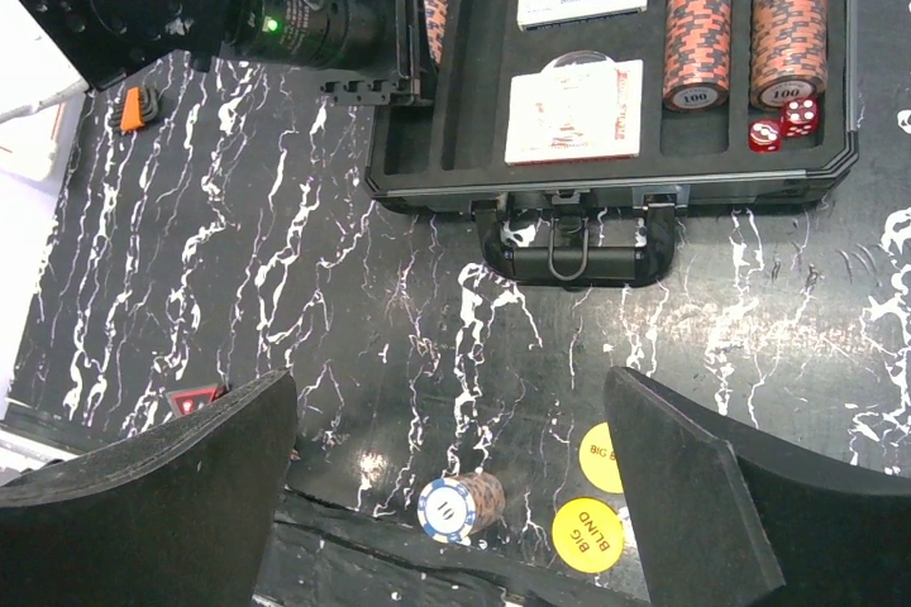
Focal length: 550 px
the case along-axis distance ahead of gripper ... 27 centimetres
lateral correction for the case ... left
